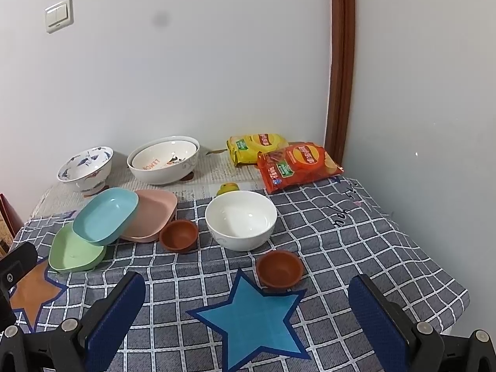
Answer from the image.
<question>what's the real distance the wide white bowl near (88, 162) to the pink plate near (158, 205)
Measure in inches. Answer in JSON.</question>
<answer>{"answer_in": 13.2}</answer>
<question>I'm curious how wide the brown bowl near (280, 268) is. Measure in inches. Answer in JSON.</question>
<answer>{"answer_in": 2.9}</answer>
<question>Range to the pink plate near (158, 205), in inches? Answer in JSON.</question>
<answer>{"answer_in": 20.1}</answer>
